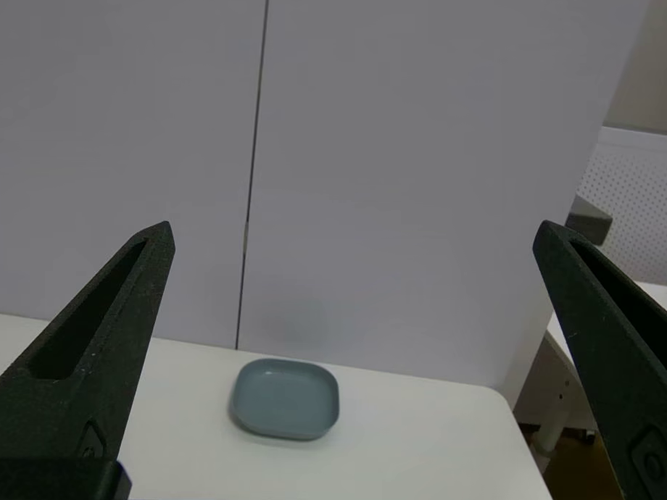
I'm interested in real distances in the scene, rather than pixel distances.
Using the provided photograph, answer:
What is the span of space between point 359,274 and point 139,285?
0.553 m

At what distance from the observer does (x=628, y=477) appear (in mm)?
80

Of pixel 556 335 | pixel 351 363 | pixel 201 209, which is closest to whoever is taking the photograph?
pixel 201 209

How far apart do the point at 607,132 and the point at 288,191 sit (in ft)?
3.951

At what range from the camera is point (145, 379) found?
1.989ft

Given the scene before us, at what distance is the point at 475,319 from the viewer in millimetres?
667

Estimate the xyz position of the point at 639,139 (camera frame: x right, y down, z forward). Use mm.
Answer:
(889, -322, 1409)

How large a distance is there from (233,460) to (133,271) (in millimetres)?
486

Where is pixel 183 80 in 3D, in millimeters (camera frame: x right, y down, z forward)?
(-174, -197, 538)

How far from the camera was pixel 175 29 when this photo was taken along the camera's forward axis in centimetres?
51.6

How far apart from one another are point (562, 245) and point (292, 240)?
52.6 cm

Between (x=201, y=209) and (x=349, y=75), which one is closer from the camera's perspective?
(x=349, y=75)

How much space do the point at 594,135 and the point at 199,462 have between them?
580 mm

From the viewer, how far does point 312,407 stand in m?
0.610

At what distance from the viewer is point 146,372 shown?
0.621 m

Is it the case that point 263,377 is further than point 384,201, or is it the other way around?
point 263,377

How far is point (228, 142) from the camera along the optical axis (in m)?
0.568

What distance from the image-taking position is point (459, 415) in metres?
0.649

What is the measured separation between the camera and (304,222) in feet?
1.999

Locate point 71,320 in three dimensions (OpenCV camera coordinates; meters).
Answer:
(-0.047, 0.013, 0.081)

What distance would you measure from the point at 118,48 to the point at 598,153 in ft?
4.488

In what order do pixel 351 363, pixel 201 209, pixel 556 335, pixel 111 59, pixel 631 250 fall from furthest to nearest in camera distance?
pixel 631 250 > pixel 556 335 > pixel 351 363 > pixel 201 209 > pixel 111 59
